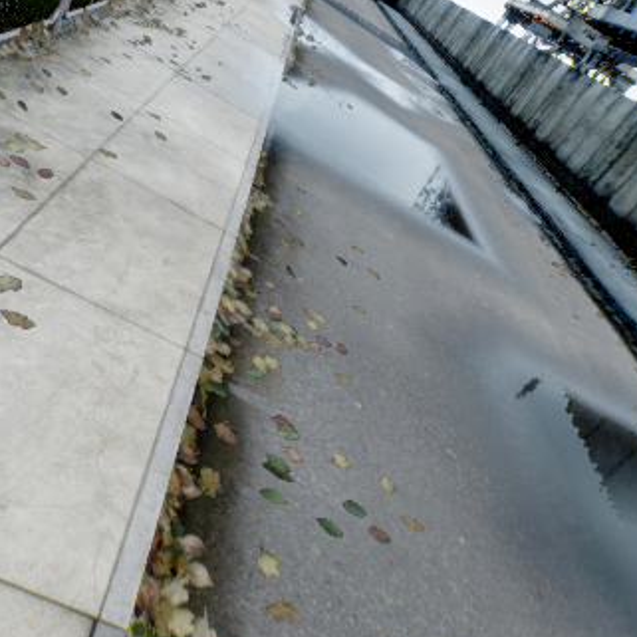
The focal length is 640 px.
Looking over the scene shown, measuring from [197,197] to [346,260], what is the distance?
2072 millimetres

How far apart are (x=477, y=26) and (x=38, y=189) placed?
4005 cm

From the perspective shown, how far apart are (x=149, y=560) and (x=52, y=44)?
19.1 ft

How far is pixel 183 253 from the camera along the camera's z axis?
5.06 metres

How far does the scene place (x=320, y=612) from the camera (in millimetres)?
3581

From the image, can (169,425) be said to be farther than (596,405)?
No

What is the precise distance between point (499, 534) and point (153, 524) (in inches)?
115

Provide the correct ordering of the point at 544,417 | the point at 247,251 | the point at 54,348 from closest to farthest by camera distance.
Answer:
the point at 54,348 → the point at 247,251 → the point at 544,417

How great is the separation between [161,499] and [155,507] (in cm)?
6

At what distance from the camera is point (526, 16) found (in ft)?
188

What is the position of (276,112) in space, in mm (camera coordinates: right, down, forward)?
(-726, -3555, 10480)

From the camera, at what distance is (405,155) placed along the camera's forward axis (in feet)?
43.8

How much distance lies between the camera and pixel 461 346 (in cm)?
730

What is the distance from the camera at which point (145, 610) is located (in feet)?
9.84

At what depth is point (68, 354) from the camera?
3572 millimetres

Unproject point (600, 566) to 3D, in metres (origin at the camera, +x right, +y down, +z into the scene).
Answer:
(2.24, 1.94, 5.51)

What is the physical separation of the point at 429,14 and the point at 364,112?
143ft

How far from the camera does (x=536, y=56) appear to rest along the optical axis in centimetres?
2857

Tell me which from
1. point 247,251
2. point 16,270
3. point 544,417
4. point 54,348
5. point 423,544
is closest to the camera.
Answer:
point 54,348

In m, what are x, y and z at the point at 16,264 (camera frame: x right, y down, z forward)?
(-1.89, -0.35, 3.85)

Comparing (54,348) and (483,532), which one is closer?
(54,348)

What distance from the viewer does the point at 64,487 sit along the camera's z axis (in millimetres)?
2977

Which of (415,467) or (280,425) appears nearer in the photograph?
(280,425)
